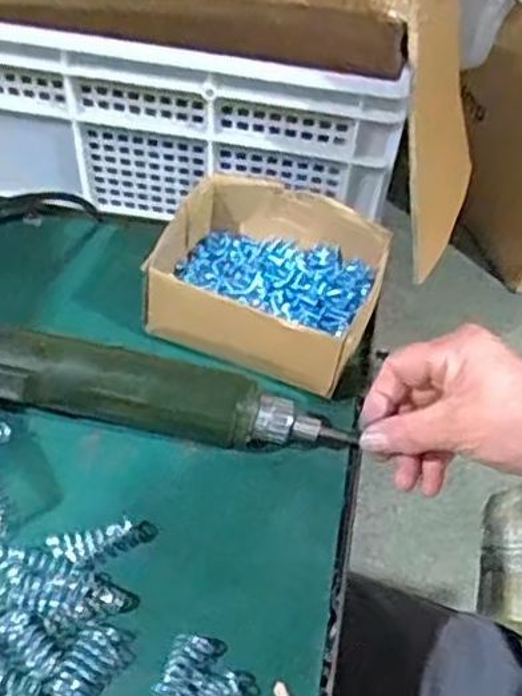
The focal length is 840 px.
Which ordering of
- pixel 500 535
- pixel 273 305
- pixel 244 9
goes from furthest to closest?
pixel 244 9 > pixel 500 535 > pixel 273 305

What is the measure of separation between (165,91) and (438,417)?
0.611 m

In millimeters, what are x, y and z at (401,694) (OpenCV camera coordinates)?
(93, 228, 530)

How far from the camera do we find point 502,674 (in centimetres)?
47.2

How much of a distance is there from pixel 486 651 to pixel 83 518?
0.253m

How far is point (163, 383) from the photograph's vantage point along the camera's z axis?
18.26 inches

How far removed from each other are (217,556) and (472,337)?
0.584ft

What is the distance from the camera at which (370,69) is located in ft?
2.939

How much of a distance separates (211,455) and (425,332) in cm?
110.1

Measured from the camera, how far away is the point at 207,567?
1.473ft

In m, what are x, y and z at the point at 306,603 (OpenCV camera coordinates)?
(0.025, 0.138, 0.439)

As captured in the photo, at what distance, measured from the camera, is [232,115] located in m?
0.943

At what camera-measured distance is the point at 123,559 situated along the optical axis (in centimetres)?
43.9

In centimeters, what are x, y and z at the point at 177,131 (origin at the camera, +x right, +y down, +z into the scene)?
(-9.3, -23.3, 97.6)

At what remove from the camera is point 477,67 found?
1.316 m

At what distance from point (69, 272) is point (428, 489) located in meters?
0.272

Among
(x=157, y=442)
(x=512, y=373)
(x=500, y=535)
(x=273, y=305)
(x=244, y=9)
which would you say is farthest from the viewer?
(x=244, y=9)

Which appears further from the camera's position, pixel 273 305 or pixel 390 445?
pixel 273 305

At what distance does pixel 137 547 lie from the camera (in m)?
0.445

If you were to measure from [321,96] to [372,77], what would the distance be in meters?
0.052

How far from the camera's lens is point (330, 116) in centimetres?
91.8

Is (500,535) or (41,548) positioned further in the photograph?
(500,535)

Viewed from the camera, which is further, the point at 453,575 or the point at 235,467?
the point at 453,575
